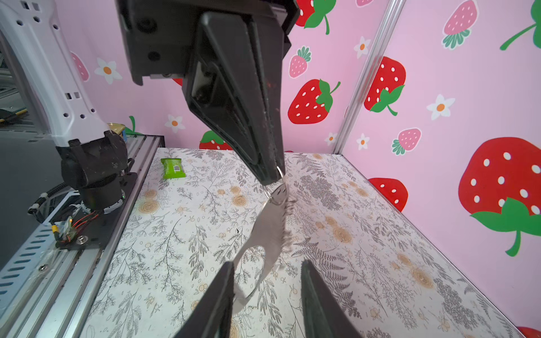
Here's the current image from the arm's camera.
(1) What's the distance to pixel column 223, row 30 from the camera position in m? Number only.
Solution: 0.087
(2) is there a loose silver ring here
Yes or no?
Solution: No
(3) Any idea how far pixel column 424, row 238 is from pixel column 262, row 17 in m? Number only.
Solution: 0.653
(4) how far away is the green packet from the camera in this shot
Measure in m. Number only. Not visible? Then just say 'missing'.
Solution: 0.528
